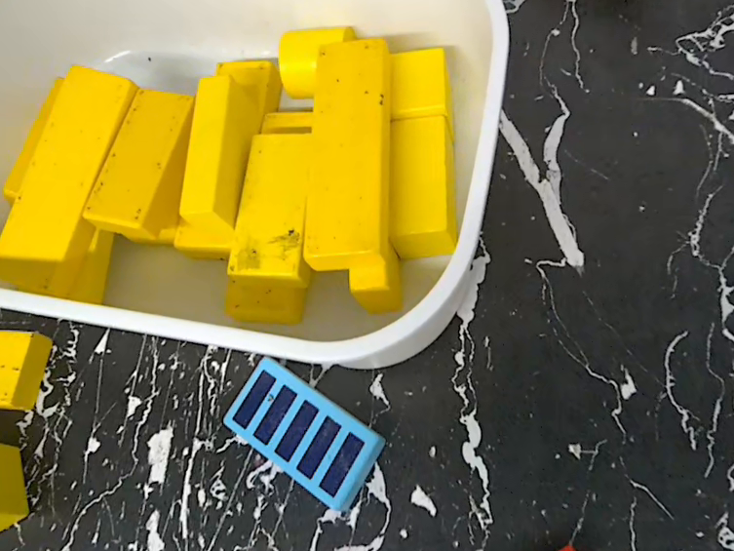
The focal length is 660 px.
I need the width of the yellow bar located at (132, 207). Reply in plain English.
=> Probably around 3.2 centimetres.
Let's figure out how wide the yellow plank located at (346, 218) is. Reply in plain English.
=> It's about 3.0 centimetres across.
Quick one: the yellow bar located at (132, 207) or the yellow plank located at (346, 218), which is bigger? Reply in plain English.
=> the yellow plank
